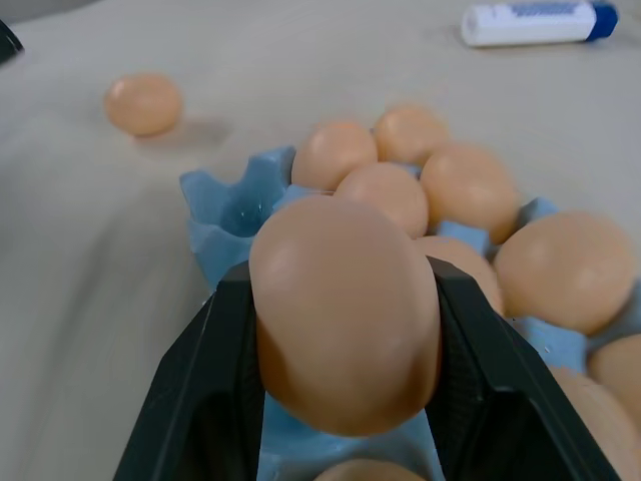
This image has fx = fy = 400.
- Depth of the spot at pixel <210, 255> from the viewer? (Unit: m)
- 0.164 metres
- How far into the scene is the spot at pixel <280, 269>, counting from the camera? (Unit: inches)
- 2.8 inches
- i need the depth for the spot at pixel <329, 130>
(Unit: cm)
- 19.9 centimetres
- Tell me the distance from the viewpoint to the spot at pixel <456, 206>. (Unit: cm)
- 17.7 centimetres
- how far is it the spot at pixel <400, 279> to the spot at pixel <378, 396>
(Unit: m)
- 0.020 metres
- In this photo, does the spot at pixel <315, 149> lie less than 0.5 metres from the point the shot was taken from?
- yes
